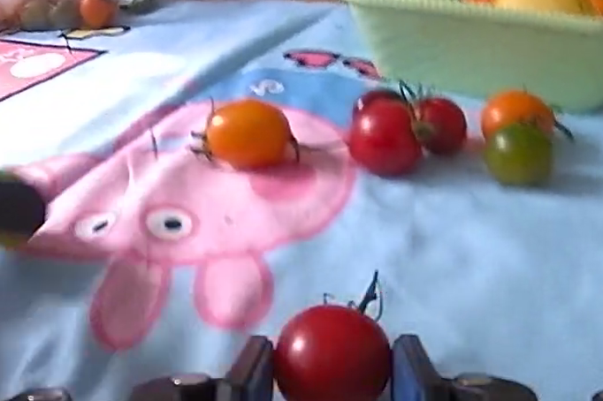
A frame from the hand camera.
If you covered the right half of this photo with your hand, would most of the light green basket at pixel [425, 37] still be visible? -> no
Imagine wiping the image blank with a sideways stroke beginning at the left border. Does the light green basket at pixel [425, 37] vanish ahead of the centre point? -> no
